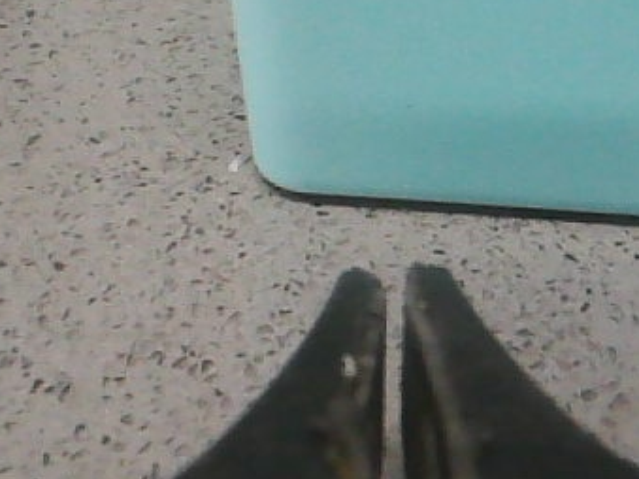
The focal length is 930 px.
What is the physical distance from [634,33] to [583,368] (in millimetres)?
62

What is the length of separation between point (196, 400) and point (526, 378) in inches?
3.58

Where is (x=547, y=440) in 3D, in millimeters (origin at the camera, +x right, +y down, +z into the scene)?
(18, 16, 75)

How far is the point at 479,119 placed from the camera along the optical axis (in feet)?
0.584

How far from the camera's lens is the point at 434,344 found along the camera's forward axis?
9.2 cm

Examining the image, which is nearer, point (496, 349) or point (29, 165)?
point (496, 349)

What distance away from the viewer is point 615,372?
0.561ft

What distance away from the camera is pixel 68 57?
24.2 centimetres

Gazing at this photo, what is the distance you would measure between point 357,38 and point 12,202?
0.272ft

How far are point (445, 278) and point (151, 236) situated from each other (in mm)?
99

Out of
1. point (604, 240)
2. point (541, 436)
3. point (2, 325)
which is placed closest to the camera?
point (541, 436)

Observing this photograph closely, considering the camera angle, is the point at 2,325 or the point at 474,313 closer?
the point at 474,313

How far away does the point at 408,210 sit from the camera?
20.2 centimetres

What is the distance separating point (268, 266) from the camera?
0.618 ft

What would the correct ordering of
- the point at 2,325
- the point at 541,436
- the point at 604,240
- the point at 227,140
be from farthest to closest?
the point at 227,140 > the point at 604,240 > the point at 2,325 > the point at 541,436

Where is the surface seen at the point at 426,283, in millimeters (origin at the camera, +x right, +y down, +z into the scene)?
(13, 5, 110)

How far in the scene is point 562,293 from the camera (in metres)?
0.185

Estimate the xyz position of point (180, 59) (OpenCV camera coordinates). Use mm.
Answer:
(-37, -47, 243)

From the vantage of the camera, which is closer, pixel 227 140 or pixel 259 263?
pixel 259 263

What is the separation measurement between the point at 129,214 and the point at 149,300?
0.99 inches

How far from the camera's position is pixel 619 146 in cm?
18.0

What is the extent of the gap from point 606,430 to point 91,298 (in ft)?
0.315

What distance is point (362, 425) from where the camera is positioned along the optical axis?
7.9 centimetres
